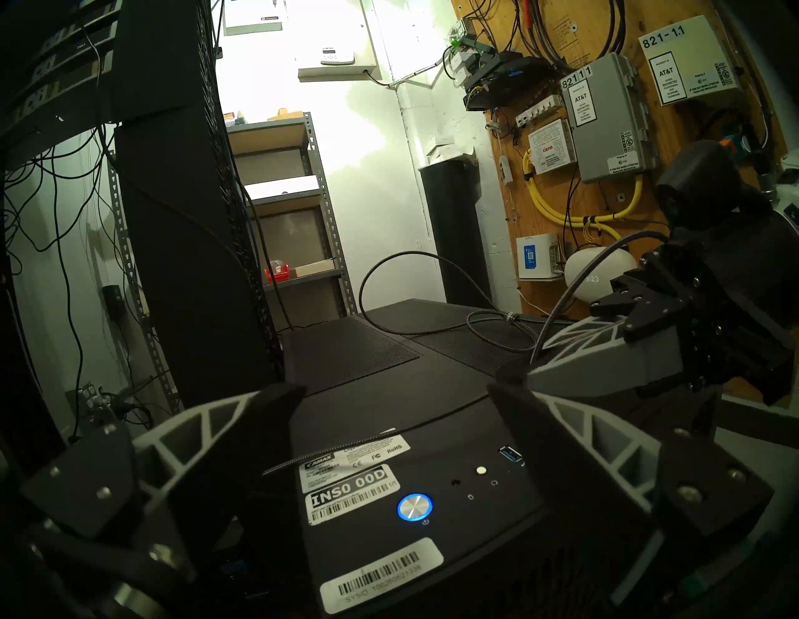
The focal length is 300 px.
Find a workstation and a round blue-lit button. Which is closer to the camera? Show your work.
Workstation: pixel (392, 390), depth ≈ 28.0 cm
Round blue-lit button: pixel (414, 508), depth ≈ 14.0 cm
Compare the depths: 14.0 < 28.0
Closer: round blue-lit button
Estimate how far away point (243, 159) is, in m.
1.487
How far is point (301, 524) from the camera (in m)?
0.143
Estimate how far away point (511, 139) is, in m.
1.326
